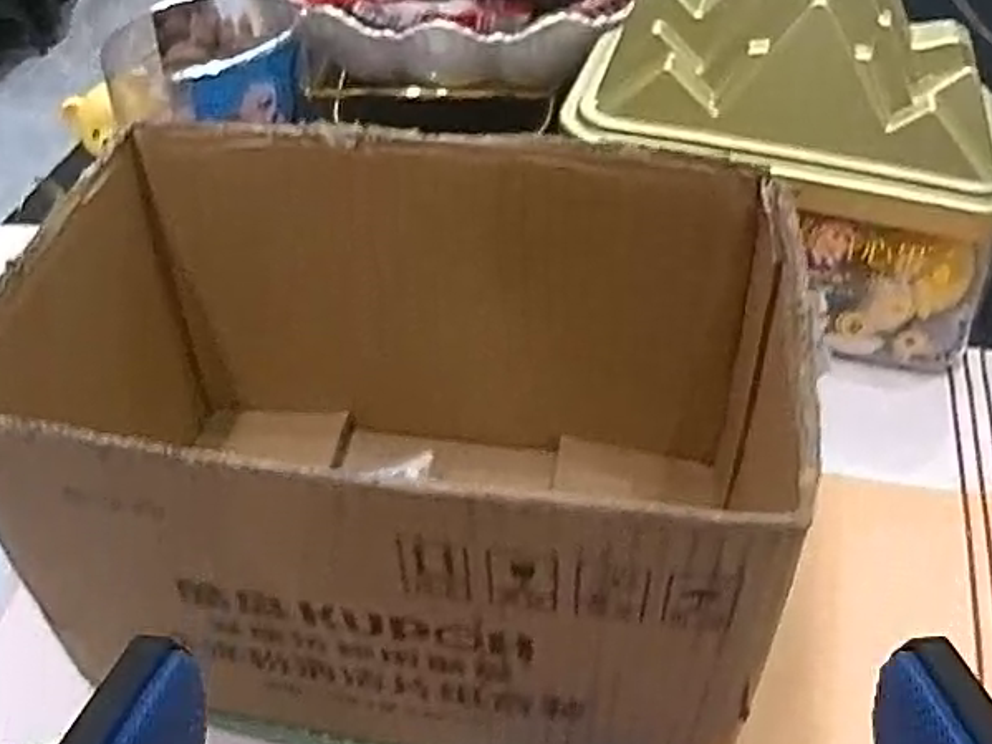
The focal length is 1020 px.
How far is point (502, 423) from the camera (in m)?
0.413
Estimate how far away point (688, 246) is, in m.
0.341
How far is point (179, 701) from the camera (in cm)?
10.3
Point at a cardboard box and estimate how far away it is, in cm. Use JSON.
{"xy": [446, 444], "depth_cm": 42.1}
